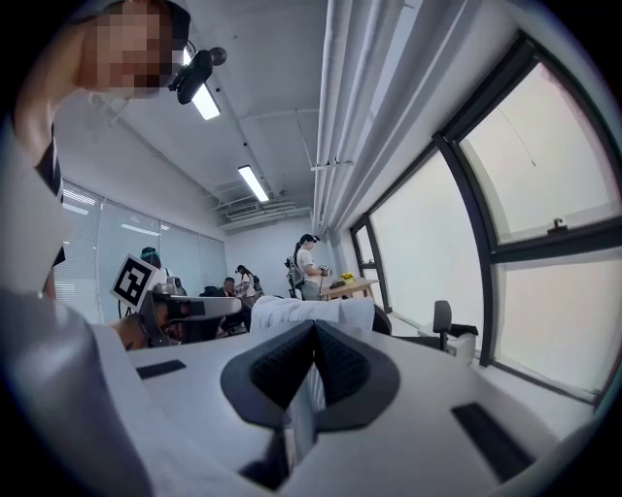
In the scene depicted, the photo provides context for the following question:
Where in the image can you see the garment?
(311, 313)

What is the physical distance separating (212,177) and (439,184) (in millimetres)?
3773

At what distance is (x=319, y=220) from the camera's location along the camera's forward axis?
9.643 ft

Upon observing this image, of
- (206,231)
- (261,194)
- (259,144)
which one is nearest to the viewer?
(259,144)

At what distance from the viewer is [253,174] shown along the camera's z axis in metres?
2.185

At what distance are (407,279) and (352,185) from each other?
1.360 meters

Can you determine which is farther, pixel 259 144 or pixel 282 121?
pixel 259 144

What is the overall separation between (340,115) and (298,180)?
2.184 metres

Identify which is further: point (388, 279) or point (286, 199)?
point (286, 199)

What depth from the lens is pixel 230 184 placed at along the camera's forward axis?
120.47 inches

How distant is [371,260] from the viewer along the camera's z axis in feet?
8.243

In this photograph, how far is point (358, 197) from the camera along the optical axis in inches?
71.71

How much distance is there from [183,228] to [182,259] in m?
0.645

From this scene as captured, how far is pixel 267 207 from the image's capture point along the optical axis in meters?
3.787

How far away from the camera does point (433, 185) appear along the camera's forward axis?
95.6cm

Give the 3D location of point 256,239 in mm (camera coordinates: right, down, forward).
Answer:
(-1692, -247, 4112)

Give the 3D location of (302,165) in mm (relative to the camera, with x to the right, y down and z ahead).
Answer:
(-242, -1768, 2900)

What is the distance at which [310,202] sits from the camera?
159.50 inches
